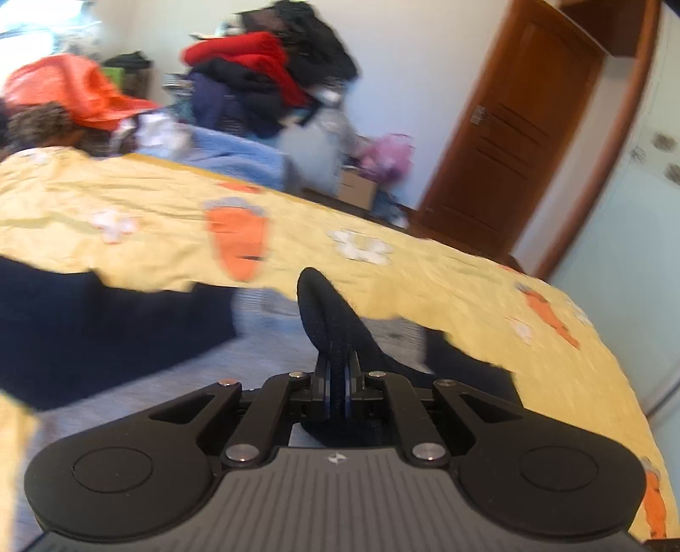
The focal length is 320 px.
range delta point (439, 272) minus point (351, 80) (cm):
-125.1
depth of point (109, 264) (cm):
26.0
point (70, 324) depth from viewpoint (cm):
18.7
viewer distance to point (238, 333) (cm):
26.6
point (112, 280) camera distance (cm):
25.0
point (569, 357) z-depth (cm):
43.3
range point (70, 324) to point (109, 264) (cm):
9.1
